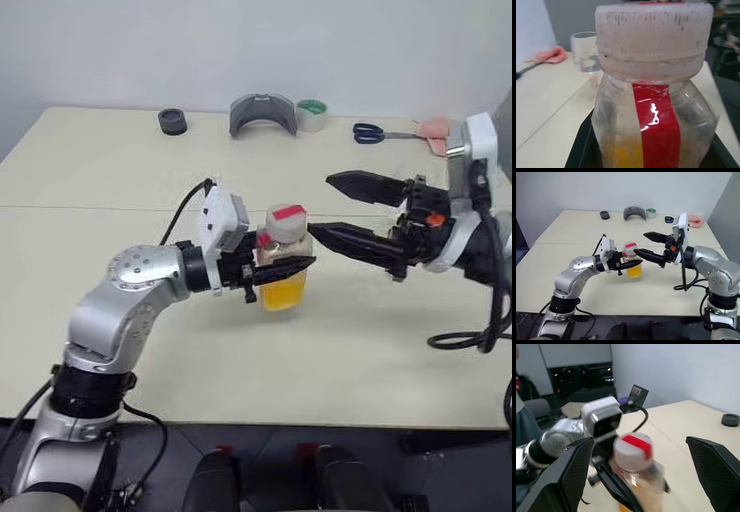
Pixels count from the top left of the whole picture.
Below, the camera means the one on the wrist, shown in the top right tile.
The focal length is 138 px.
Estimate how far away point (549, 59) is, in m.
0.59
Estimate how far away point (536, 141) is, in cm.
26.0
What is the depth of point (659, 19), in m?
0.06
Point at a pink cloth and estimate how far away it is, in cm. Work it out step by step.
Pixel: (549, 55)
Edge pixels: (535, 62), (565, 51)
Size in pixels = √((565 - 535)² + (62 - 51)²) = 32 px
Actual size ≈ 13.3 cm
Depth = focal length · actual size / size in pixels = 138 · 13.3 / 32 = 57.4 cm
